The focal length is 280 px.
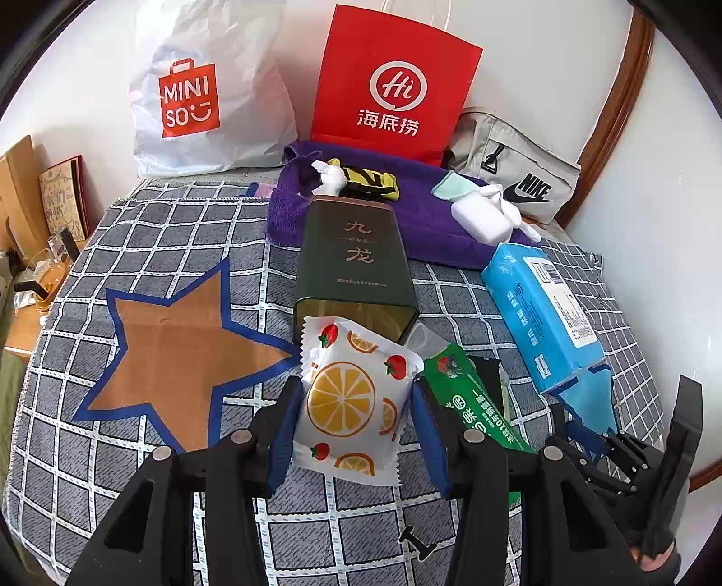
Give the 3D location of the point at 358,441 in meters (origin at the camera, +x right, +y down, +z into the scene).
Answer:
(0.001, 0.048, 0.097)

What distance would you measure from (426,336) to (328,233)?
11.5cm

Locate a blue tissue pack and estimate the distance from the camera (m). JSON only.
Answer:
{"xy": [542, 311], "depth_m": 0.221}

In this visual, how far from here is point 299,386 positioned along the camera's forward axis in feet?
0.34

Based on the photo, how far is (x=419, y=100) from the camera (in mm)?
320

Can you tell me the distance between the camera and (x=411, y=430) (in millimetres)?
184

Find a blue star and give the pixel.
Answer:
[596, 397]

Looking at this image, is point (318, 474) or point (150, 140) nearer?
point (318, 474)

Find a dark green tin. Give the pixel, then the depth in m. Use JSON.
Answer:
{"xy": [354, 257], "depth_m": 0.185}

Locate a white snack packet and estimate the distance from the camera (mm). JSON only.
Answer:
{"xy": [350, 399], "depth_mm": 100}

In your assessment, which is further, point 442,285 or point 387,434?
point 442,285

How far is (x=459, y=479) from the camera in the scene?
63 mm

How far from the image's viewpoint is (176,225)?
252 mm

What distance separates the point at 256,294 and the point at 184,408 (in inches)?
4.28

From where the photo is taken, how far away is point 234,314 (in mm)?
206

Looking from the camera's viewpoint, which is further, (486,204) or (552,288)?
(486,204)

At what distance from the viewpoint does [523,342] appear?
24.8 centimetres

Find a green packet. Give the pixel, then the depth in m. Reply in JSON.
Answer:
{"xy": [474, 397], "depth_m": 0.175}

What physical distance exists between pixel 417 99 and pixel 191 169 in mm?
346

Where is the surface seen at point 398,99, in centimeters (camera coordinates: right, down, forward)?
(6.2, -31.8, 31.8)

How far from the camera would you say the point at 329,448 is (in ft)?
0.31

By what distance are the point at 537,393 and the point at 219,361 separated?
288 mm
